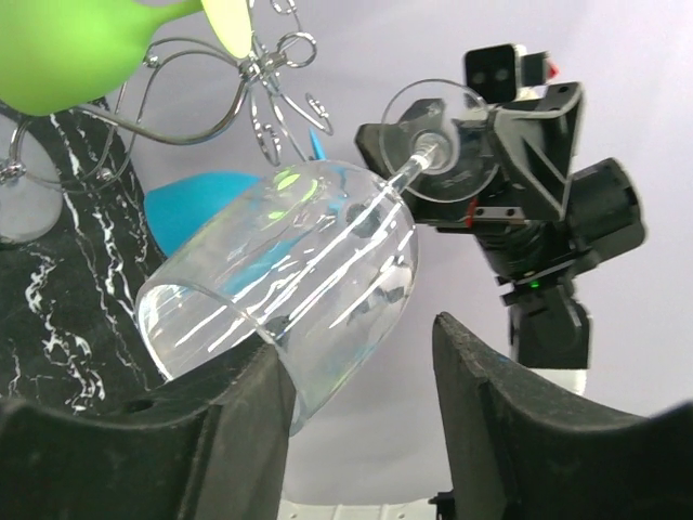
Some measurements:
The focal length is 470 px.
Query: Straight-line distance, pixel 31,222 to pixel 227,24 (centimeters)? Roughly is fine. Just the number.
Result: 34
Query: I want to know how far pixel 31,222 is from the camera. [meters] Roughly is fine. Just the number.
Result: 0.51
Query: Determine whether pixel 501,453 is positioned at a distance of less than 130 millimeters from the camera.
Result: Yep.
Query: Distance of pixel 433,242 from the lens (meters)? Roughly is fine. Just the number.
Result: 0.68
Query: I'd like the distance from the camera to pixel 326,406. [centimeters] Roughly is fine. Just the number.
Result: 79
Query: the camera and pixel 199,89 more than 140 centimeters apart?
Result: Nope.
